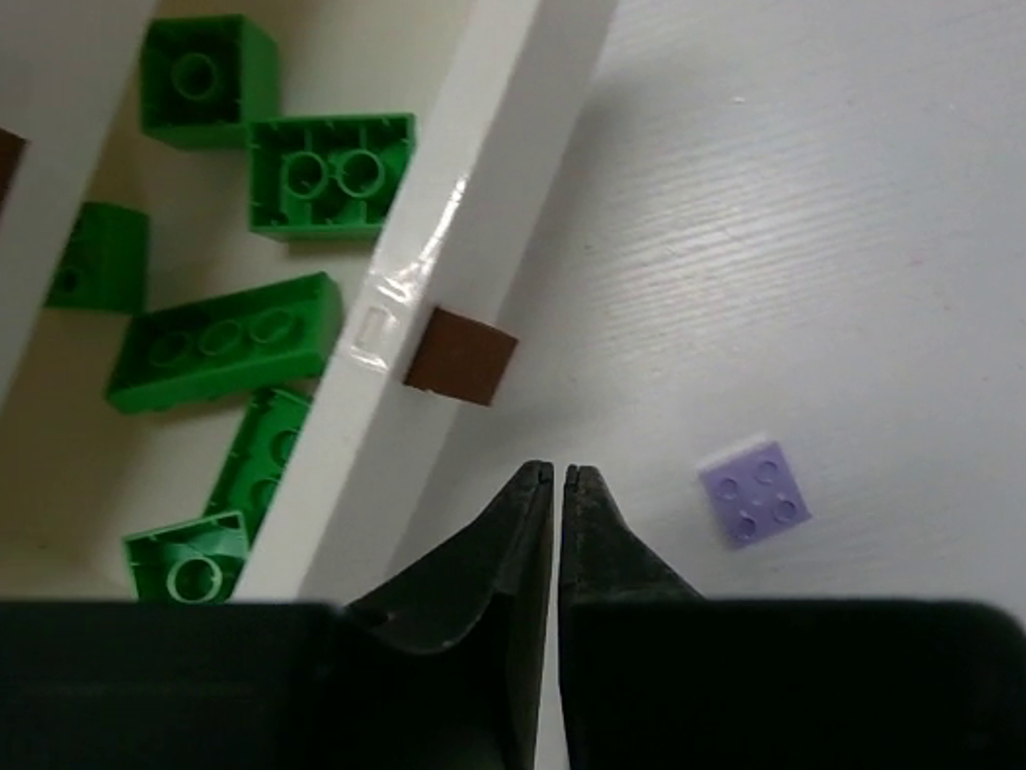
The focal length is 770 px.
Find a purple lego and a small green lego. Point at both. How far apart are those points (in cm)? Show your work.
Purple lego: at (753, 496), depth ≈ 28.6 cm
Small green lego: at (324, 174), depth ≈ 21.1 cm
Offset across the image ≈ 16.7 cm
Depth offset = 28.6 - 21.1 = 7.5 cm
Total distance = √(offset across the image² + depth offset²) = √(16.7² + 7.5²) = 18.3 cm
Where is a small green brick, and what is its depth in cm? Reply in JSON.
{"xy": [260, 338], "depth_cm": 21.5}
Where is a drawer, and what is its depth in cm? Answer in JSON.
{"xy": [494, 12], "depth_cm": 16.2}
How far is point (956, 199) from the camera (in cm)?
29.6
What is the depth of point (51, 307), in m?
0.228
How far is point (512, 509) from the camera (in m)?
0.116
